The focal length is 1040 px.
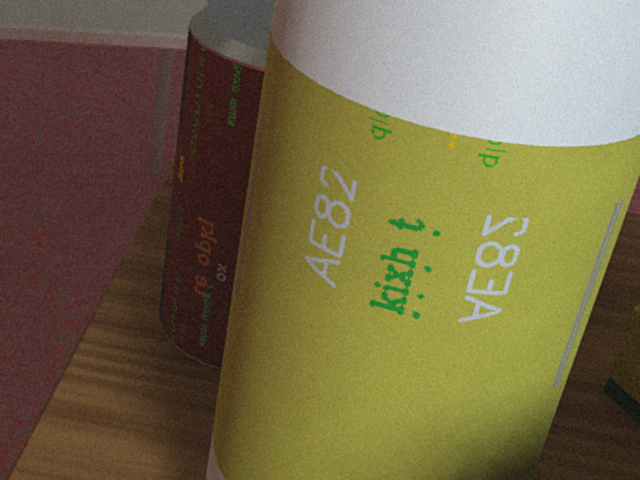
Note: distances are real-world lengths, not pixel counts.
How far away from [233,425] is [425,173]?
95 millimetres

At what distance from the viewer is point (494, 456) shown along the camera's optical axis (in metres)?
0.24

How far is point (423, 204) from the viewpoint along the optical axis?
7.97 inches

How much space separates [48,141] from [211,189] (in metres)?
2.06

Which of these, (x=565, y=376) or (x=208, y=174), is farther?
(x=208, y=174)

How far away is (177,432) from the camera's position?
0.34 metres

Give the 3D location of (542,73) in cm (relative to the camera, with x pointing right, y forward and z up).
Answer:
(4.0, 18.8, 3.0)

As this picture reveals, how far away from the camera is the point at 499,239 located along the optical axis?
0.21m

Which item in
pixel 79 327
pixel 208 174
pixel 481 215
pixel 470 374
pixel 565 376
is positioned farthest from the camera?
pixel 79 327

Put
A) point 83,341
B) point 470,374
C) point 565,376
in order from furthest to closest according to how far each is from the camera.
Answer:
point 83,341
point 565,376
point 470,374

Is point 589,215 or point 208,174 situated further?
point 208,174

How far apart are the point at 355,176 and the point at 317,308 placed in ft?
0.11

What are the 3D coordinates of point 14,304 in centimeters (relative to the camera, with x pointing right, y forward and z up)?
(-51.9, 176.0, -11.0)

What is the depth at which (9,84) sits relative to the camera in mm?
2527

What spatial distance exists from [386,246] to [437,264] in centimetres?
1.1

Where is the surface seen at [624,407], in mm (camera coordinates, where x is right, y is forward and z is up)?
(115, 390, -63)

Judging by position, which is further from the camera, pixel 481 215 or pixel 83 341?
pixel 83 341

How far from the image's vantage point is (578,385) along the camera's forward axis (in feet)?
1.31

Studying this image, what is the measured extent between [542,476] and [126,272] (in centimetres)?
18.0

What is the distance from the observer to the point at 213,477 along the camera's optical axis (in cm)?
27.9

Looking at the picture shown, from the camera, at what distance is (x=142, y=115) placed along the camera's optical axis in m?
2.50

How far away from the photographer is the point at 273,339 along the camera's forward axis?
0.24m

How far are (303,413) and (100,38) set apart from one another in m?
1.51
